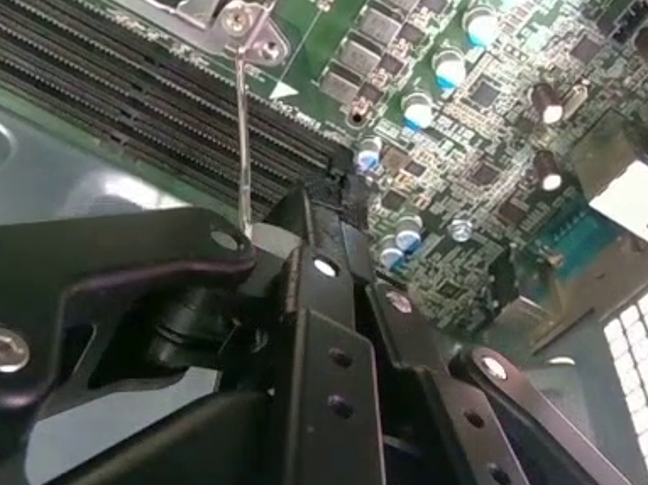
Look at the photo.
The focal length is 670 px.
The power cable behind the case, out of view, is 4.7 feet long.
What's farther from the viewpoint: the point at (371,367) or the point at (98,154)?
the point at (98,154)
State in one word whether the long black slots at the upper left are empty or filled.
Empty
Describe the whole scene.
A black mechanical gripper reaches over a green circuit board crowded with electronic components. A thin metal rod runs down from a bracket at the top toward the gripper, beside a row of long black slots. Grey metal surfaces are visible around the board.
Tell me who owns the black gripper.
I can't tell who owns the gripper from this photo.
So how far away from us is the thin metal lever at (241,130) in this picture?
about 20.2 centimeters
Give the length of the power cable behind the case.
The power cable is 4.7 feet long.
